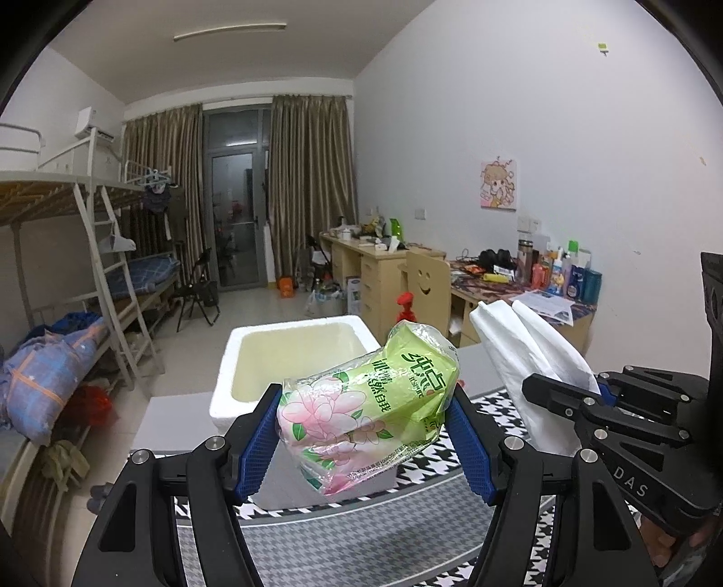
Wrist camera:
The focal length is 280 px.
### I'm checking: the empty foam box @ (289, 357) further than 90 cm from the camera?
1: Yes
2: No
2

### I'm checking: the tissue pack @ (368, 406) further than 20 cm from the camera?
1: No
2: Yes
1

### I'm checking: point (542, 300) further than 70 cm from the camera?
1: Yes
2: No
1

### I'm checking: point (330, 185) further than 900 cm from the camera?
1: No
2: Yes
1

### I'm checking: point (404, 371) further than 17 cm from the camera?
1: No
2: Yes
1

### I'm checking: point (341, 274) further than 400 cm from the camera?
1: Yes
2: No
2

